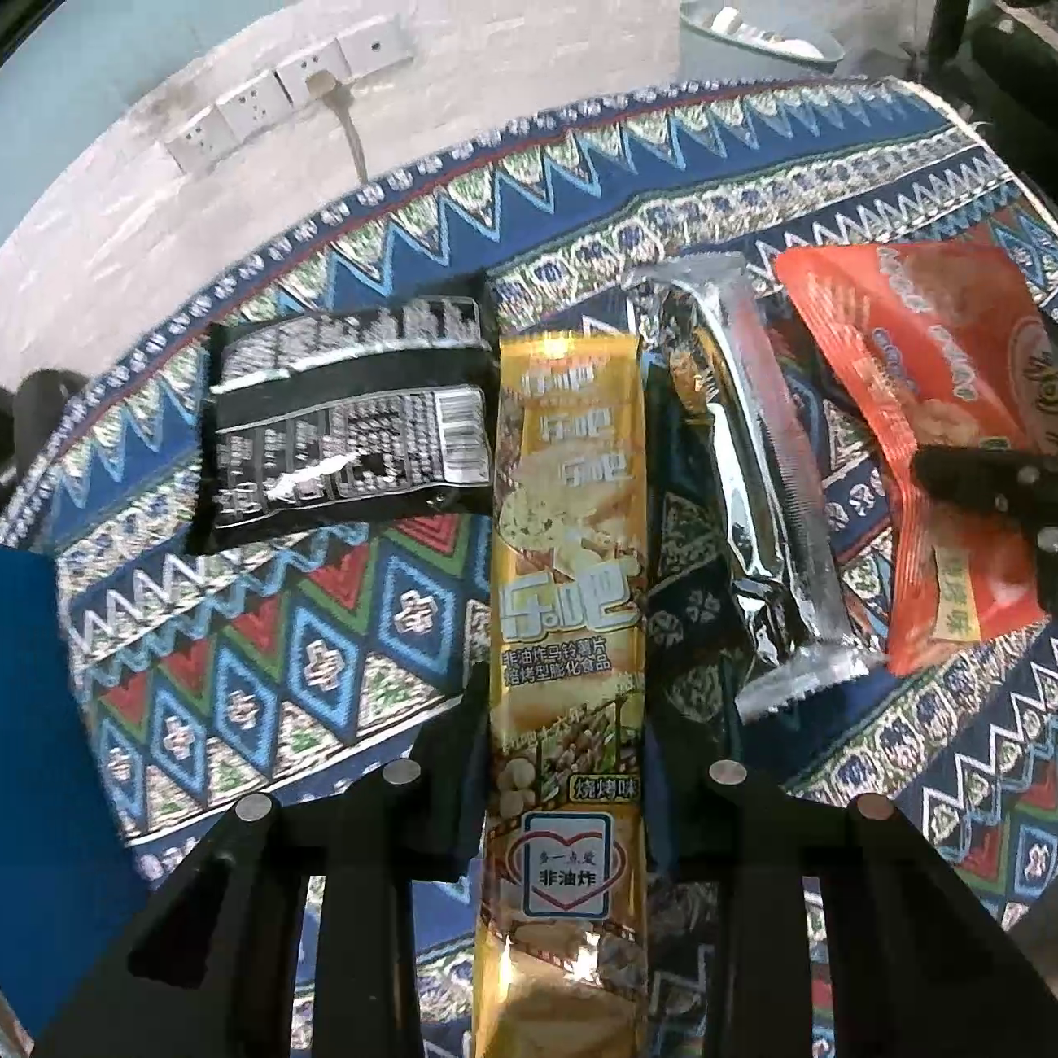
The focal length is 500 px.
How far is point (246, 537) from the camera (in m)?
0.131
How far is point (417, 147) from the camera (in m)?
0.552
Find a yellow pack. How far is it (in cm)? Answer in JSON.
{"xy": [568, 652], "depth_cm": 10.3}
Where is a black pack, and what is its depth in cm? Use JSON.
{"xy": [344, 424], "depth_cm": 13.2}
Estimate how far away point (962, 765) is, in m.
0.121
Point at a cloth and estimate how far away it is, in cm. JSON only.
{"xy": [279, 668], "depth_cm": 14.5}
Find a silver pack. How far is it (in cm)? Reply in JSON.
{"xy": [759, 489], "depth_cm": 13.2}
